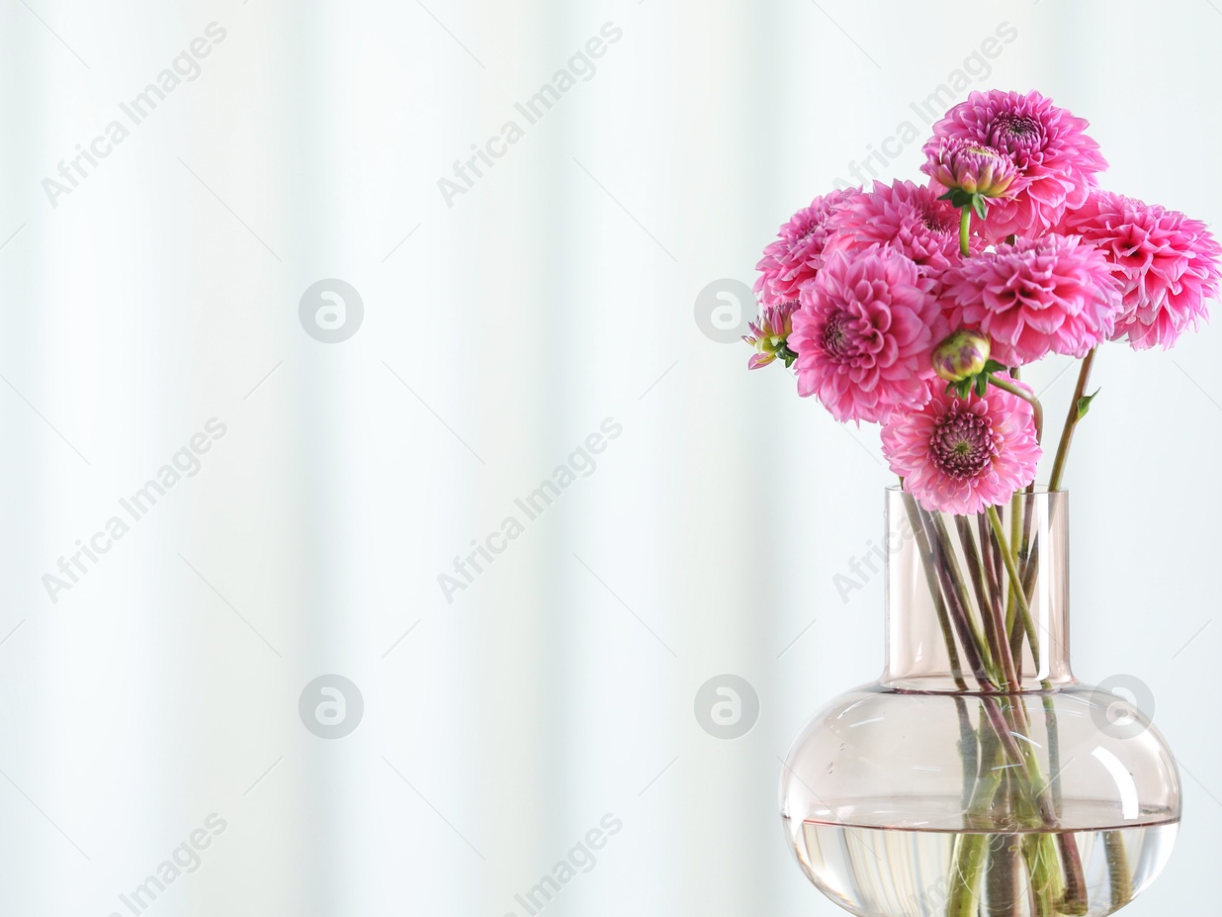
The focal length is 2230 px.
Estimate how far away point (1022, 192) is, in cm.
94.9
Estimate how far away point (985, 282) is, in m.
0.916
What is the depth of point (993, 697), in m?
0.976
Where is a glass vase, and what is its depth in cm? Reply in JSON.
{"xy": [981, 769], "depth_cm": 96.0}
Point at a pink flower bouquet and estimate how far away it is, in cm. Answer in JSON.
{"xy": [973, 523], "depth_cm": 99.9}
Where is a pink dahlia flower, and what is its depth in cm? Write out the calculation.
Location: (1035, 297)
Edge pixels: (940, 295), (1119, 298)
Apparent size = sqrt((1119 - 940)^2 + (298 - 295)^2) = 179 px
Real size: about 7.3 cm
Depth = focal length * real size / apparent size = 2230 * 7.3 / 179 = 90.9 cm
